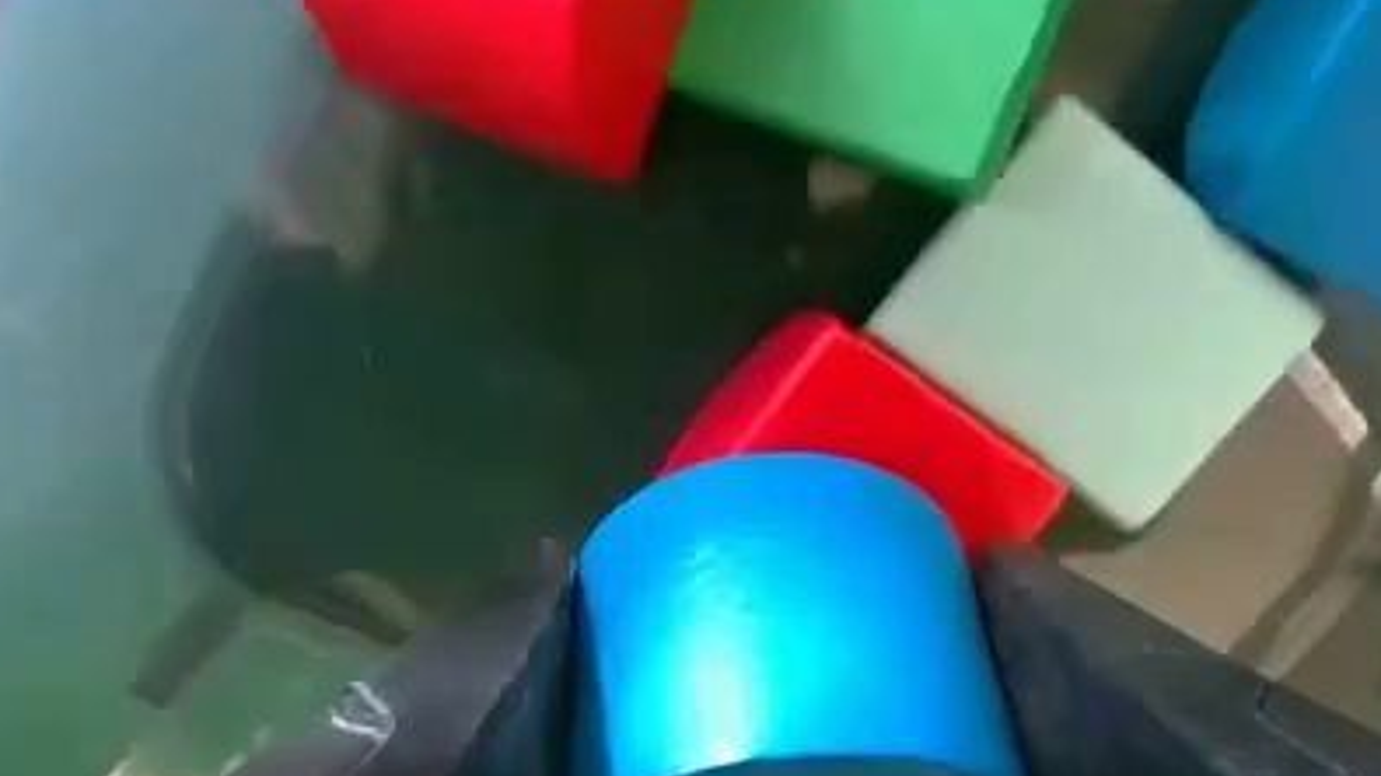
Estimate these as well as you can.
Is the width of the pale green block at (1089, 312) over 6cm? Yes or no? -> no
To reach the pale green block at (1089, 312), which way would the blue block at (791, 742) need to slide across the image, right or left? -> right
To get to the blue block at (791, 742), does the pale green block at (1089, 312) need to travel up or down in the frame? -> down
